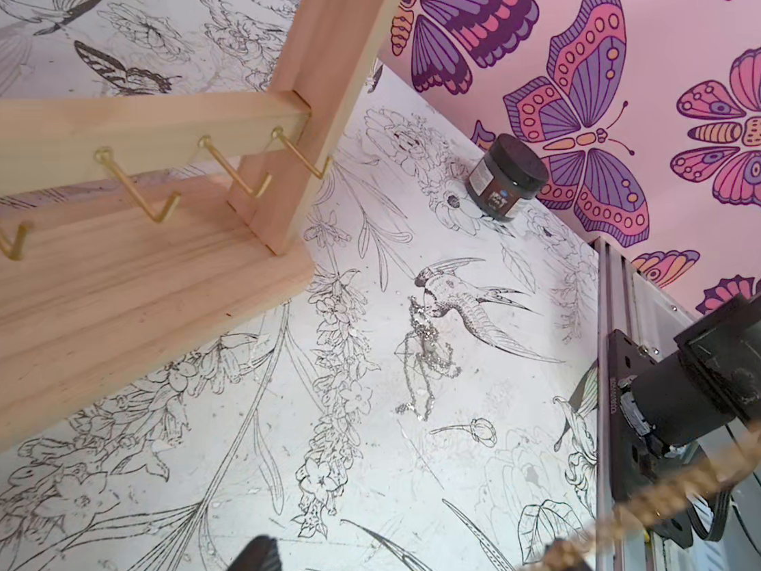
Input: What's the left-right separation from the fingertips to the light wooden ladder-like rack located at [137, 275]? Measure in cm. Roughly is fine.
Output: Left 13 cm
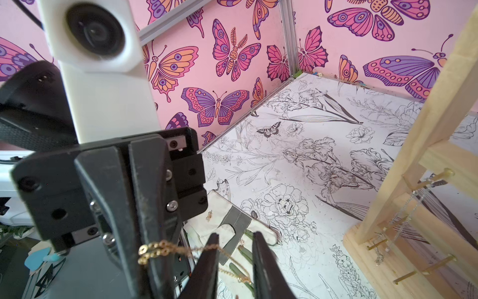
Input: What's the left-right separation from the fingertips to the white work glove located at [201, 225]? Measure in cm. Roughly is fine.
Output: Left 9 cm
